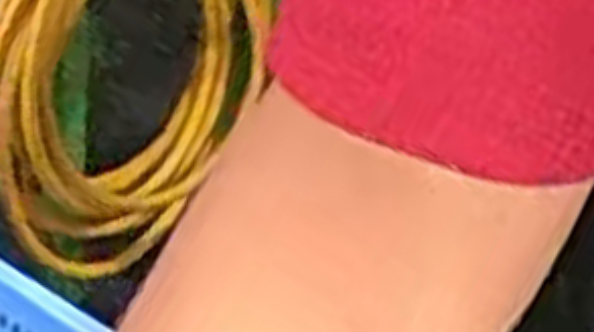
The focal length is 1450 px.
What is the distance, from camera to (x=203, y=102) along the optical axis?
158.2 cm

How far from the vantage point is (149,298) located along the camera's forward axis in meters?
0.35

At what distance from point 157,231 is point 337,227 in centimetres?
127.2

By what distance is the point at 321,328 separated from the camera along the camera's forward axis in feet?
1.13

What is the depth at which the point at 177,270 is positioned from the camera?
0.35 m

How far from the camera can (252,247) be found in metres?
0.34

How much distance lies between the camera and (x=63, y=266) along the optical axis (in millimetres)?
1481

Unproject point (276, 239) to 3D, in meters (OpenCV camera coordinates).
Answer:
(-0.005, 0.018, 0.344)

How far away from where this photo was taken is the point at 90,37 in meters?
1.53

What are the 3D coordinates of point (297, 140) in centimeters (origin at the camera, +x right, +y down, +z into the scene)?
(0.0, -0.6, 34.7)

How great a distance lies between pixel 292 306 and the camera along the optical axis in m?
0.34

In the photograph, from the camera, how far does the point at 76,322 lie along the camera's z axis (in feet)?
2.26

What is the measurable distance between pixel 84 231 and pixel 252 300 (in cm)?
123.1

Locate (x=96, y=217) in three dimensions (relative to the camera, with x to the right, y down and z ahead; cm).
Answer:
(-21.7, 5.6, 155.5)
